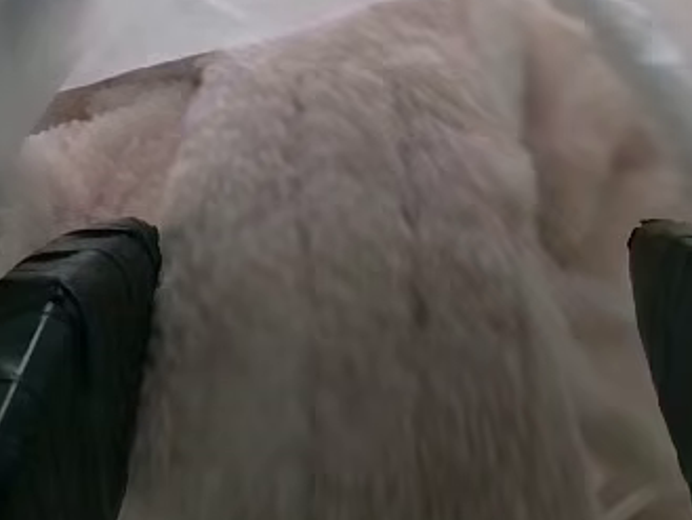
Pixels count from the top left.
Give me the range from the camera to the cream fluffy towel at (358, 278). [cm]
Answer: 8.8
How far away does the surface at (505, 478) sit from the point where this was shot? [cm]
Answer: 8.5
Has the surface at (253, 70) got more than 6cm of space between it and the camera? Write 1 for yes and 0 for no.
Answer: 1
